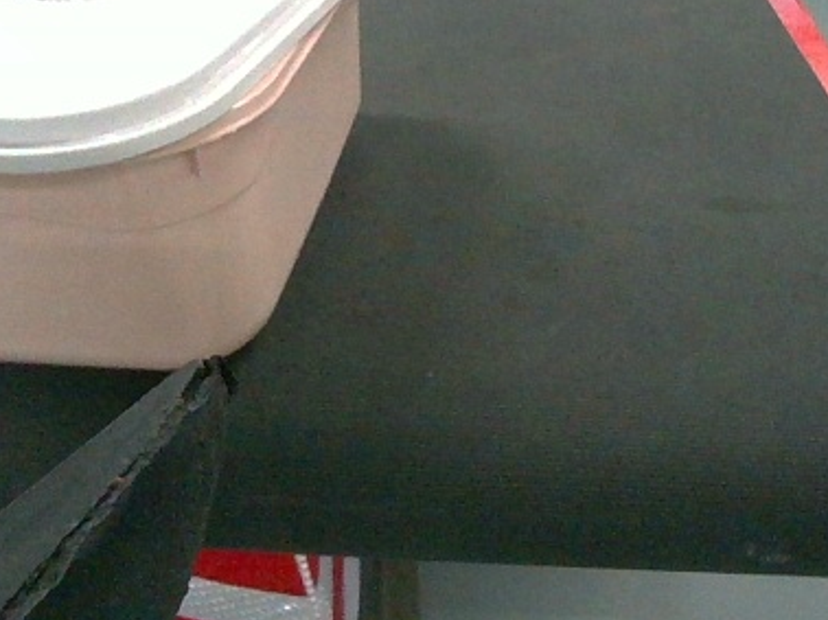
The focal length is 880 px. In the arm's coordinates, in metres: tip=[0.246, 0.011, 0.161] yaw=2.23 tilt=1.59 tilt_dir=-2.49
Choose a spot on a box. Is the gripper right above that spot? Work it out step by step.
Box: at (90, 189)
Where the gripper would land: below the picture
Offset right in the picture ≈ -0.163 m
Offset up in the picture ≈ 0.210 m
Picture right, in the arm's axes = (cos(yaw), sin(yaw)) = (cos(2.23), sin(2.23)) = (-0.612, 0.790)
Picture up, in the arm's axes = (-sin(yaw), cos(yaw)) = (-0.790, -0.612)
Move = offset right · picture right + offset up · picture up = -0.163 · (-0.612, 0.790) + 0.210 · (-0.790, -0.612) = (-0.066, -0.257) m
New position = tip + move = (0.246, 0.011) + (-0.066, -0.257) = (0.180, -0.246) m
Distance to move = √((-0.066)² + (-0.257)²) = 0.265 m
Lined up (within 0.02 m)? 0.265 ≥ 0.02, so no
